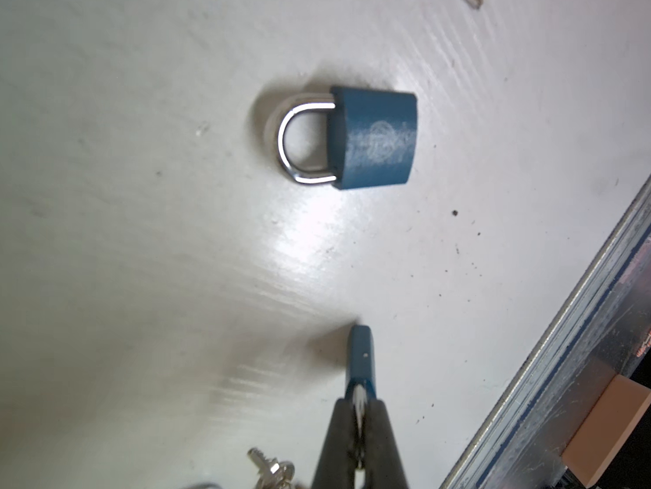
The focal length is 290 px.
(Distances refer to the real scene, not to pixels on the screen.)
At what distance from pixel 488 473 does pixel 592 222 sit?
0.242 meters

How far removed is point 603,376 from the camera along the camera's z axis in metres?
0.382

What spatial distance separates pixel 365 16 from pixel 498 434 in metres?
0.318

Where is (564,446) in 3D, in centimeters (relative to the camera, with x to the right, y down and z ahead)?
(38.9, 30.8, 42.4)

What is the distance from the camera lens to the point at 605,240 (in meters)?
0.210

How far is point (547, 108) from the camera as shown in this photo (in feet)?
0.398

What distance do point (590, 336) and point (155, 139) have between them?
0.383 meters

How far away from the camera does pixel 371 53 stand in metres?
0.081

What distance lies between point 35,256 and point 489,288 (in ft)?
0.572

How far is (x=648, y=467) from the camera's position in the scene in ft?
1.872

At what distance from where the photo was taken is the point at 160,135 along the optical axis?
0.228 feet

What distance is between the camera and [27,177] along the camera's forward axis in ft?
0.210

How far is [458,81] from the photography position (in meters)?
0.096

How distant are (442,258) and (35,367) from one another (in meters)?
0.131

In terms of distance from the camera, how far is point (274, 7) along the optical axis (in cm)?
6.9

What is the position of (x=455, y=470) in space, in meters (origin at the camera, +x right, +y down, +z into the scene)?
(0.112, 0.181, 0.235)

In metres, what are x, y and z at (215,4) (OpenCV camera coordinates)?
(-0.022, -0.046, 0.065)

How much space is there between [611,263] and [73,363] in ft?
1.146

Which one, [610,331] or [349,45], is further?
[610,331]

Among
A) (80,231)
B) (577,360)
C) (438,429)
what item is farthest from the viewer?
(577,360)

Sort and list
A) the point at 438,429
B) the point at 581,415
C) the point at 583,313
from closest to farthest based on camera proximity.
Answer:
1. the point at 438,429
2. the point at 583,313
3. the point at 581,415

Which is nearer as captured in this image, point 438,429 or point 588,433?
point 438,429

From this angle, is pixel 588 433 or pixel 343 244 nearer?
pixel 343 244
